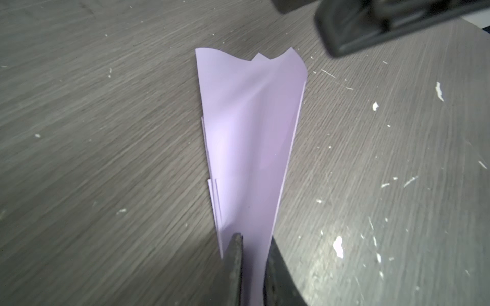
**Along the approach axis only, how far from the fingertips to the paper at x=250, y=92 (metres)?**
0.088 metres.

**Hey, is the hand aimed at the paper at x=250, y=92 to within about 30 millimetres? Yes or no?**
No.

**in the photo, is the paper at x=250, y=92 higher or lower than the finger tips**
Higher.

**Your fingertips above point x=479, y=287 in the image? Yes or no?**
Yes.

